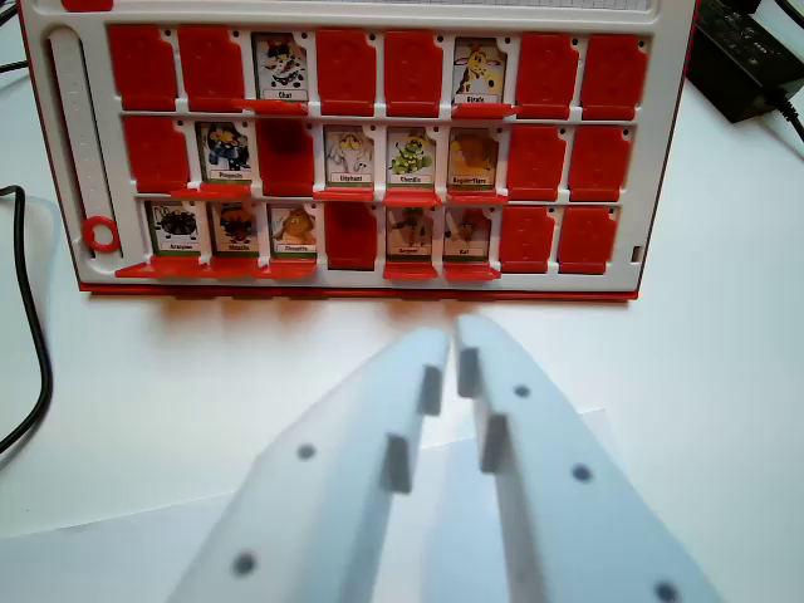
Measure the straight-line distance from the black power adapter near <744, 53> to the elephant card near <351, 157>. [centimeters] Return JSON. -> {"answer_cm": 28.8}
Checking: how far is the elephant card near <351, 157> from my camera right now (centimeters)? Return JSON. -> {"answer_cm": 22.3}
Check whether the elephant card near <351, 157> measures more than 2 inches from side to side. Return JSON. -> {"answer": false}
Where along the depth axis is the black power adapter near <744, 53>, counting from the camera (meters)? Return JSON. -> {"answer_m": 0.297}
